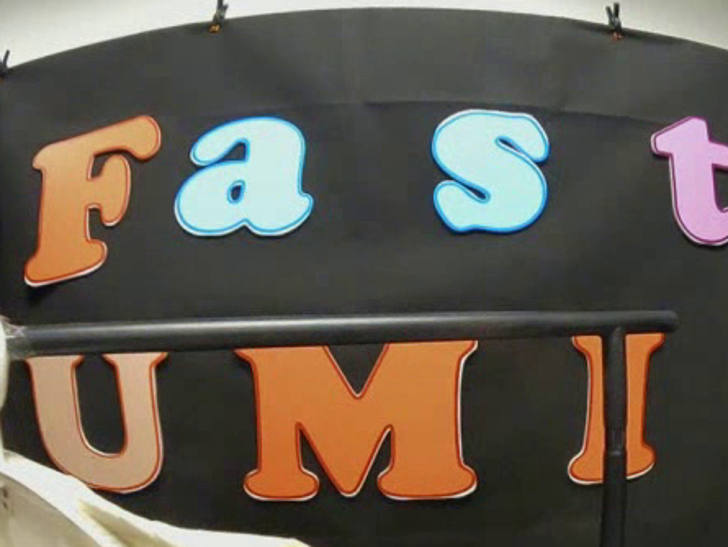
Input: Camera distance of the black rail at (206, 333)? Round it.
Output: 11 inches.
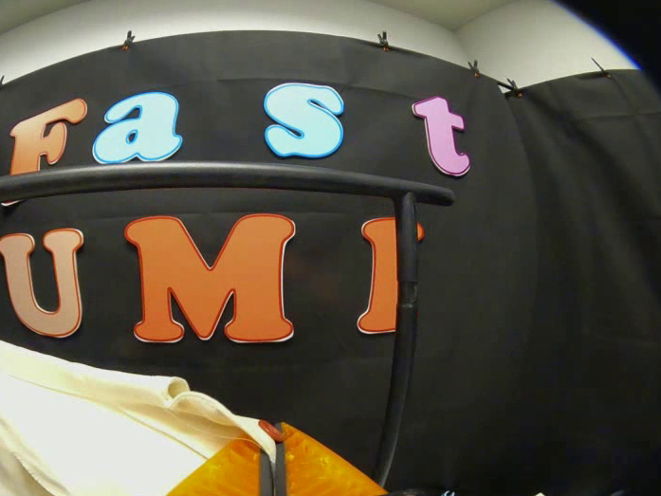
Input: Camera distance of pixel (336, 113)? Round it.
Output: 29 inches.
